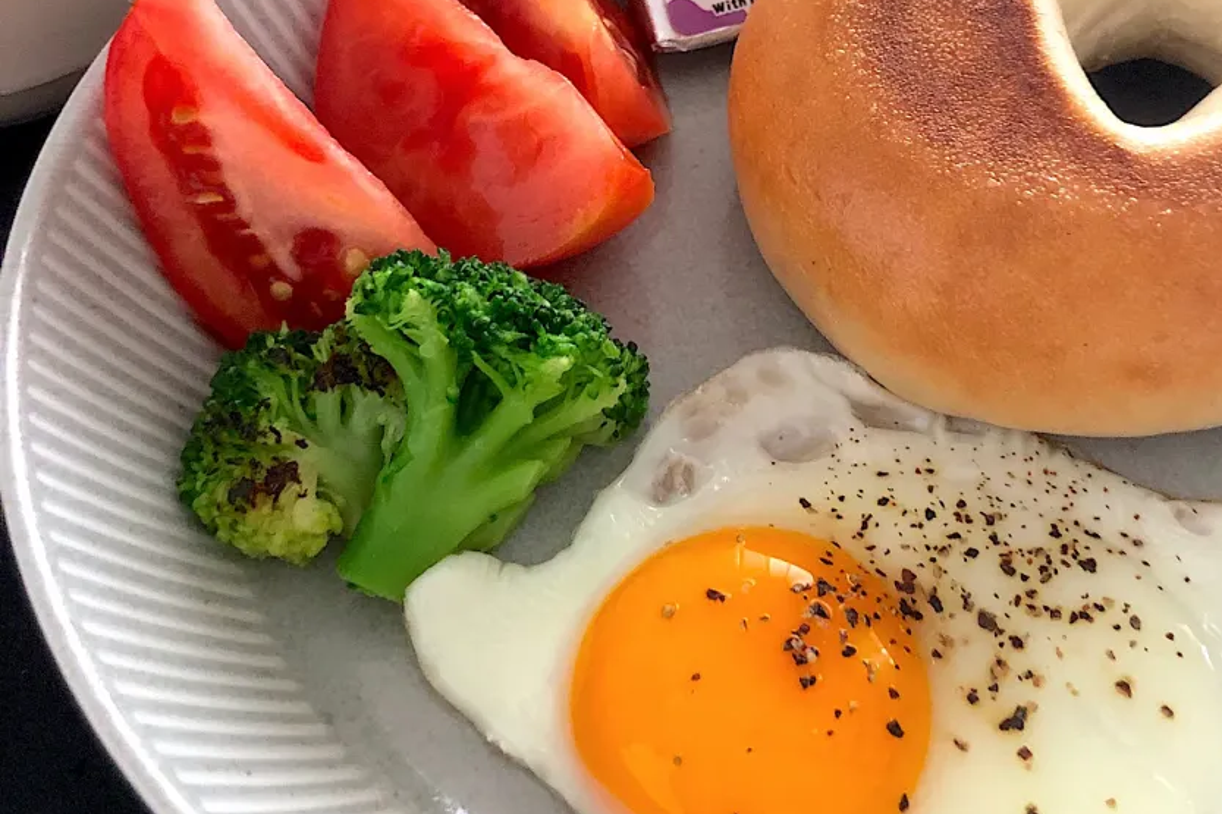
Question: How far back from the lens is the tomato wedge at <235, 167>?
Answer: approx. 10.3 inches

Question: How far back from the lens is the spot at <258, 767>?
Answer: approx. 9.5 inches

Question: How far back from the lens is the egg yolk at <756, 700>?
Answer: approx. 9.6 inches

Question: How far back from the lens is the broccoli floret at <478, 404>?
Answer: approx. 10.3 inches

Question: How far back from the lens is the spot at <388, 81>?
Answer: approx. 11.0 inches

